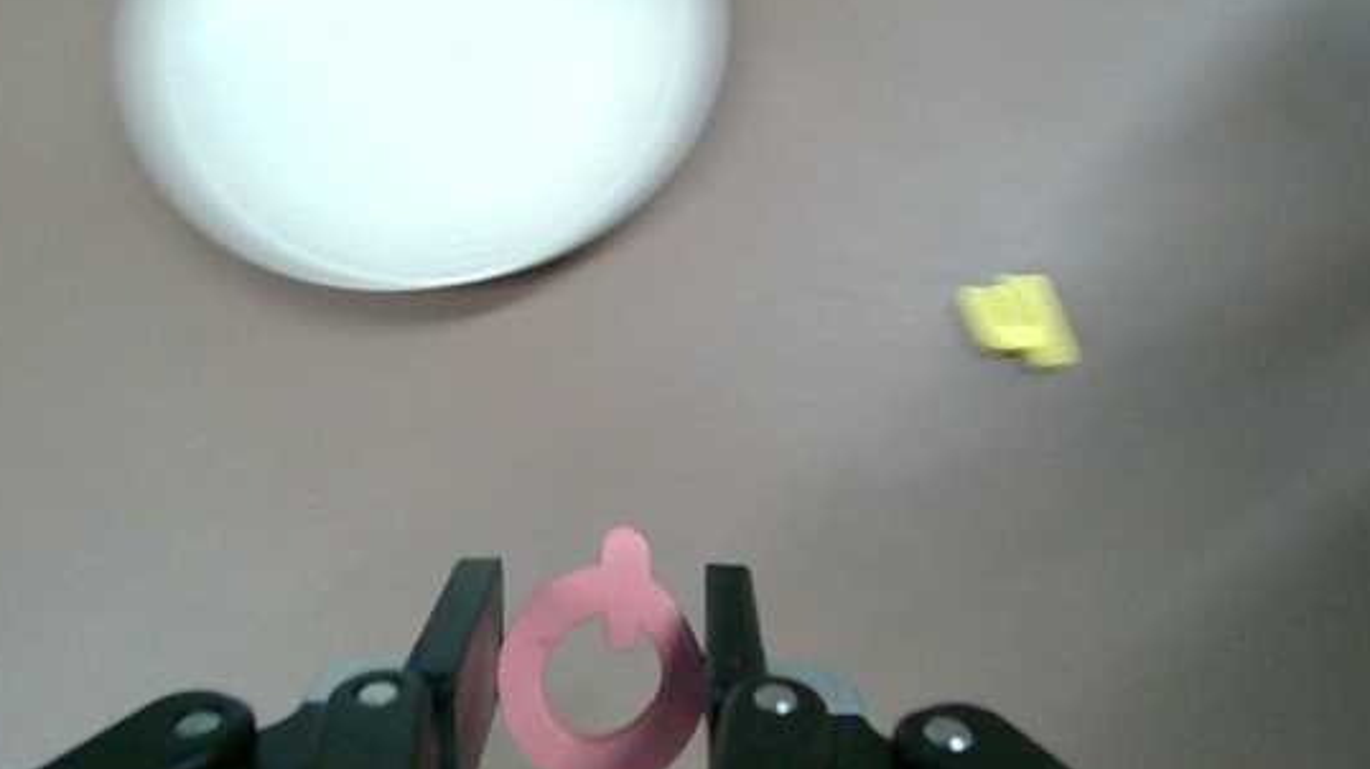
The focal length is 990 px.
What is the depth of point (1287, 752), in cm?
30.9
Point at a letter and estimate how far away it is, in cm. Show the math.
Location: (525, 686)
Edge pixels: (507, 718), (688, 624)
Apparent span = sqrt((688 - 507)^2 + (718 - 624)^2) = 204 px
True span: about 3.1 cm
Distance = focal length * true span / apparent span = 990 * 3.1 / 204 = 15.0 cm
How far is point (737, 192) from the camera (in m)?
0.355
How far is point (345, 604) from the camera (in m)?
0.314
